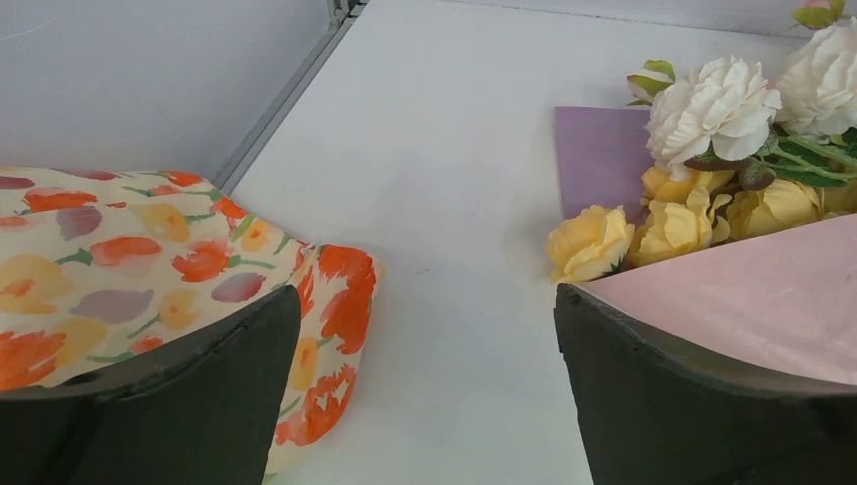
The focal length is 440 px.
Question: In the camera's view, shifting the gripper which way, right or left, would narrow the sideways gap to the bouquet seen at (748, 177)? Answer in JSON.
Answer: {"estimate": "right"}

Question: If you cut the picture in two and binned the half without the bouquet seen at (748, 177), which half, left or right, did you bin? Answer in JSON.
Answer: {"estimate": "left"}

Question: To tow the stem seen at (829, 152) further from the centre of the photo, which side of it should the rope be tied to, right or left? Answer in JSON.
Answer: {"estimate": "right"}

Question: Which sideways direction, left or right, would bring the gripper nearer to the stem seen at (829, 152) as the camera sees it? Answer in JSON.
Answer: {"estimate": "right"}

